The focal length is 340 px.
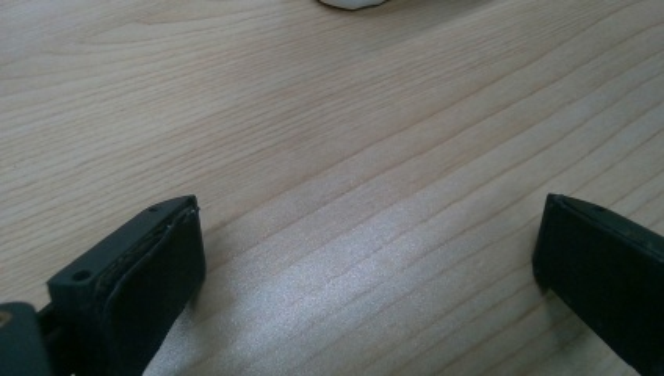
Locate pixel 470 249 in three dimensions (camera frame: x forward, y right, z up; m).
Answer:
(0.100, 0.042, -0.019)

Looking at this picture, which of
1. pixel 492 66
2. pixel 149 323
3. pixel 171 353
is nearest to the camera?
pixel 149 323

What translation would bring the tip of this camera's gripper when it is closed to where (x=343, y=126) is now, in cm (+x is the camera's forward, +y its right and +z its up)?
(0.6, -0.6, 2.8)

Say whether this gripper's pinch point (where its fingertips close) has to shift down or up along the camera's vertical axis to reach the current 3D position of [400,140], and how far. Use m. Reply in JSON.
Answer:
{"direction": "up", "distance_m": 0.023}

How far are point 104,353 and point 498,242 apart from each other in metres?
0.099

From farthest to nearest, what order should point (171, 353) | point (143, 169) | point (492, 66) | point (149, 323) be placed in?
point (492, 66)
point (143, 169)
point (171, 353)
point (149, 323)

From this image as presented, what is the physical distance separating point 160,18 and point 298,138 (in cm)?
8.5

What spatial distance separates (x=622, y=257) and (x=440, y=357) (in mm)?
48

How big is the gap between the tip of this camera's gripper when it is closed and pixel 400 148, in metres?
0.024

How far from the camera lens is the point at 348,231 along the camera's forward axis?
10.2 cm

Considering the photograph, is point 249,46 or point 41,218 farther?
point 249,46

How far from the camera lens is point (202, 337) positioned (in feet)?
0.294

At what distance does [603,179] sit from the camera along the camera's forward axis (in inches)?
4.34

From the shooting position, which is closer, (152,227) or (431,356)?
(152,227)

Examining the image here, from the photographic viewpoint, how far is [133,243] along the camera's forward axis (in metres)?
0.061

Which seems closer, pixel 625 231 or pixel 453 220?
pixel 625 231

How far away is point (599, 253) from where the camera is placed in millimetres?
69

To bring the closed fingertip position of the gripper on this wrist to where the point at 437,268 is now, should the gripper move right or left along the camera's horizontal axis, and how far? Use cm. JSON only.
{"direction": "right", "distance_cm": 2.0}

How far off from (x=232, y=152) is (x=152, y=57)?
2.25 inches

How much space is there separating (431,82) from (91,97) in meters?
0.126

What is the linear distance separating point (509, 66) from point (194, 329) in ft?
0.464

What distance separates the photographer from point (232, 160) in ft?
0.368

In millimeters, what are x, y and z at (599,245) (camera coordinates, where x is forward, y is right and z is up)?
(69, 55, -12)

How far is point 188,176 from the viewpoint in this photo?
4.31 inches

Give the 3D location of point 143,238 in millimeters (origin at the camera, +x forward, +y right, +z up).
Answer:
(64, -35, -10)

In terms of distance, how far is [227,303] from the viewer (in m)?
0.093

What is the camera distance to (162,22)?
0.140m
